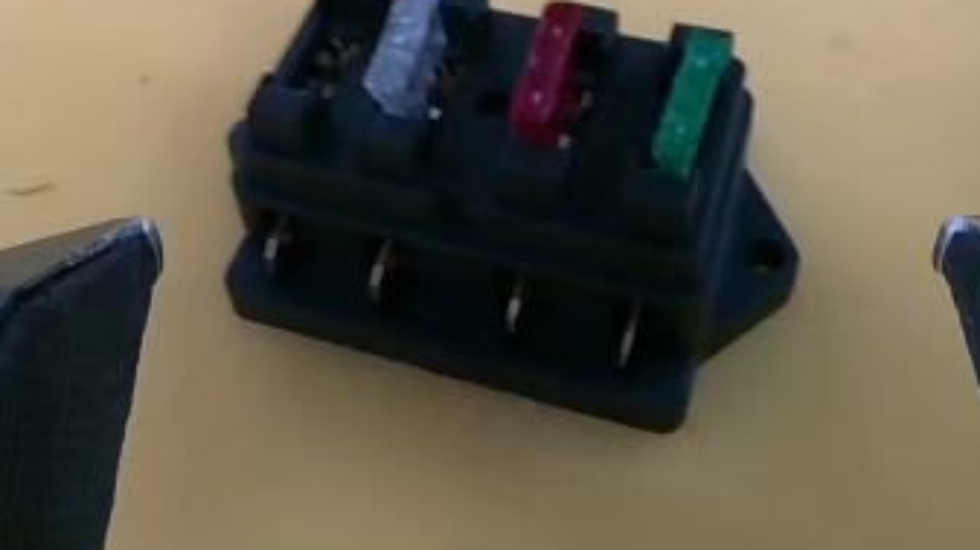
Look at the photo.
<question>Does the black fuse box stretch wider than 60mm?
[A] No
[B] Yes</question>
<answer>[A] No</answer>
